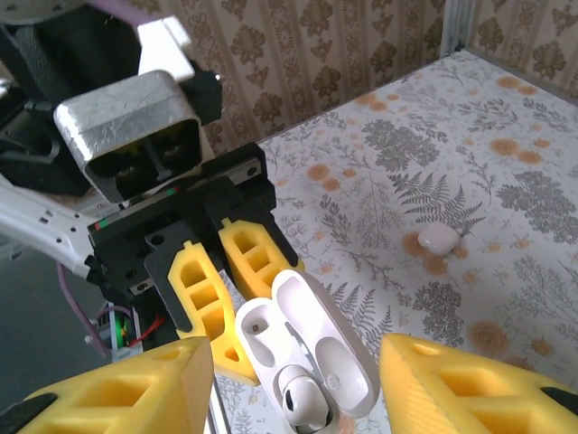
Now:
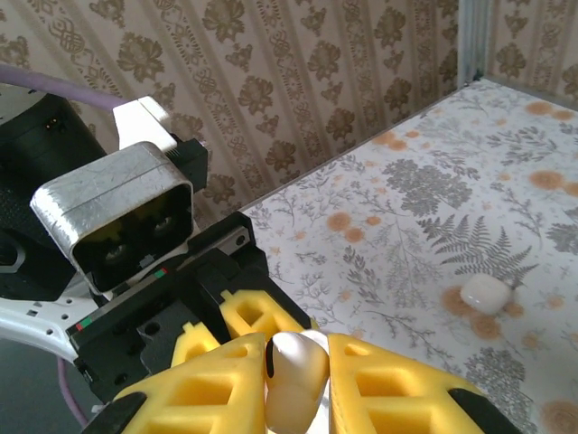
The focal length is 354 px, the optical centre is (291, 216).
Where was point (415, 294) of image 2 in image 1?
[380, 237]
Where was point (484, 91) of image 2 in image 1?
[463, 62]
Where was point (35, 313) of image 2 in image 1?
[42, 227]
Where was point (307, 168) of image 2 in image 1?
[292, 122]
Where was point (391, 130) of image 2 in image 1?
[374, 92]
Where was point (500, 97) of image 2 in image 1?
[476, 69]
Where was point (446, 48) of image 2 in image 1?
[433, 16]
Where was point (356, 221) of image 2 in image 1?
[334, 173]
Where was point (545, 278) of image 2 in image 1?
[489, 229]
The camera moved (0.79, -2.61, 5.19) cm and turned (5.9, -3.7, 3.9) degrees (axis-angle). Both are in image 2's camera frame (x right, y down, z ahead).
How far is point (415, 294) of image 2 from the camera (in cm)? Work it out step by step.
Same point in image 1: (380, 237)
Lens distortion: small
With the camera's turn undone = (380, 237) rotated by (-5.9, 3.7, -3.9) degrees = (408, 268)
Disparity in y = 268 − 294 = -26 px
Pixels from centre = 268 − 216 = 52 px
Depth = (focal length × move down − pixels from centre × move ahead) ÷ disparity = (354 × (-2.61) − 52 × 5.19) ÷ (-26) = (-923.94 − 269.88) ÷ (-26) = -1193.82 ÷ (-26) = 45.9 cm
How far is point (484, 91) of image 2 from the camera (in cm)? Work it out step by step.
Same point in image 1: (463, 62)
Lens distortion: small
With the camera's turn undone = (463, 62) rotated by (-5.9, 3.7, -3.9) degrees = (475, 88)
Disparity in x = 475 − 484 = -9 px, too small to triangulate
Depth by eye ≈ 68.8 cm
